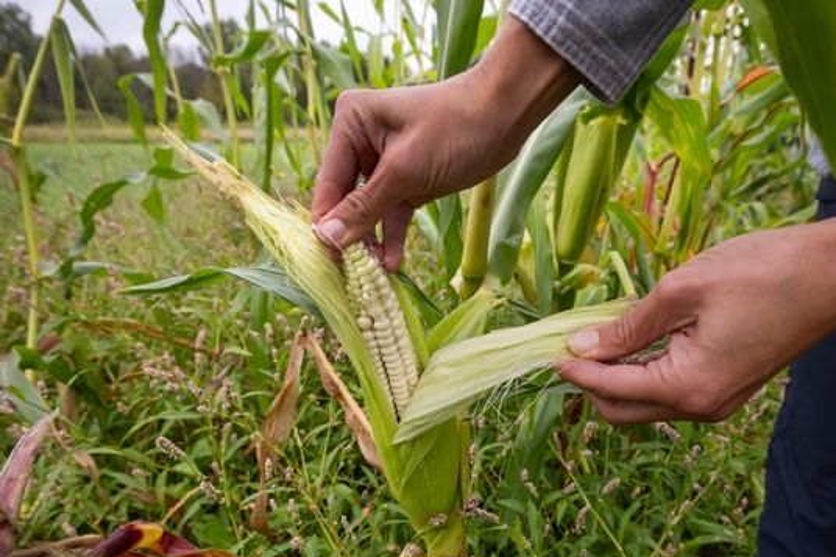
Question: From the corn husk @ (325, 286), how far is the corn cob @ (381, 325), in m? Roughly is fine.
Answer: 0.04 metres

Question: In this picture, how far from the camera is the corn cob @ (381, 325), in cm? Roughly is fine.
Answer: 43 centimetres

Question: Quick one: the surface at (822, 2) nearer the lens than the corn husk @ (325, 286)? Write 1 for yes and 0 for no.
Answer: 1

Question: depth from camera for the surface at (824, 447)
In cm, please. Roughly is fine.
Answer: 50 centimetres

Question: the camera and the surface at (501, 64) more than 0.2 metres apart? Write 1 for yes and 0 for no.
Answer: 1

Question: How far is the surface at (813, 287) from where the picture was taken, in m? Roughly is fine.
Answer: 0.33 metres

